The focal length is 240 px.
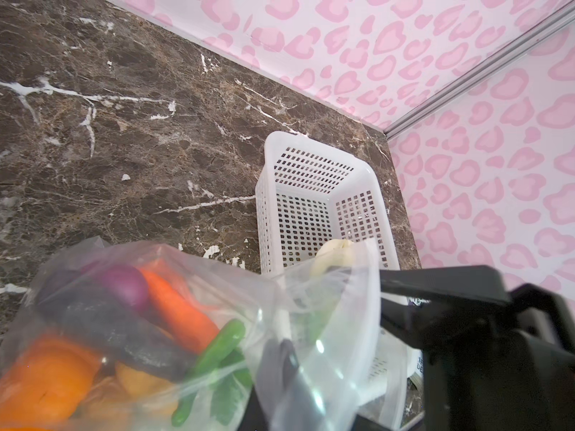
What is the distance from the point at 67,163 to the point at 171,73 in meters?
0.221

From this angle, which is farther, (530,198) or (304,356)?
(530,198)

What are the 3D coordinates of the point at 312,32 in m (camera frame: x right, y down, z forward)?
(0.052, -0.369, 0.522)

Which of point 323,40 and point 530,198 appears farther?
point 530,198

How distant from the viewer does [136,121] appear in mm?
346

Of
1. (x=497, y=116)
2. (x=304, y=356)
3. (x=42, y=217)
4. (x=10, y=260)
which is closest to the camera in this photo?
(x=304, y=356)

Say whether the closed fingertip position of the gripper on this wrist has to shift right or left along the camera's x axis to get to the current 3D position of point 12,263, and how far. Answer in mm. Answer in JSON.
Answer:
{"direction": "left", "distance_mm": 271}

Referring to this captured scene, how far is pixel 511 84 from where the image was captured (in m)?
0.642

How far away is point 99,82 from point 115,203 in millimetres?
172

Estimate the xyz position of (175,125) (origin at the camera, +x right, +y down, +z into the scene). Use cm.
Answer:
(-18.1, -13.5, 38.1)

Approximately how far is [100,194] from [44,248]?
0.078m

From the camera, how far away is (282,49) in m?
0.543

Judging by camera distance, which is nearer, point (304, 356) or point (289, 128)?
point (304, 356)

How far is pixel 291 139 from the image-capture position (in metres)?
0.376

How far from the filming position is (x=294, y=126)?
0.562 metres

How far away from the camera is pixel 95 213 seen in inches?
11.12

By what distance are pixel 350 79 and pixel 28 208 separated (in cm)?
68.8

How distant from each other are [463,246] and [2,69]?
97.3 cm

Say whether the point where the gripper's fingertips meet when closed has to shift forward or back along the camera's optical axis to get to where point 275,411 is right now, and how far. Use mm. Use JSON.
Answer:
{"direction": "back", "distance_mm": 31}

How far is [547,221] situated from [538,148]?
162 mm

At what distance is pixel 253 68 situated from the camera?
54.3 centimetres

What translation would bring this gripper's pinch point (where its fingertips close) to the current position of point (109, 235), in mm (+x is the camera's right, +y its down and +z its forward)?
(-212, -27, 190)

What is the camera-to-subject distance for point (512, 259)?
0.628 meters

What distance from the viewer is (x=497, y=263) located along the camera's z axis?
64.9 centimetres

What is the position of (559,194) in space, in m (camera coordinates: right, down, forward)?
(0.612, -0.044, 0.572)

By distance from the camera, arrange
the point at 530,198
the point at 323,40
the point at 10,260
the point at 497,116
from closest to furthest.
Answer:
1. the point at 10,260
2. the point at 323,40
3. the point at 530,198
4. the point at 497,116

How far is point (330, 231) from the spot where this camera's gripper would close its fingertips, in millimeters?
435
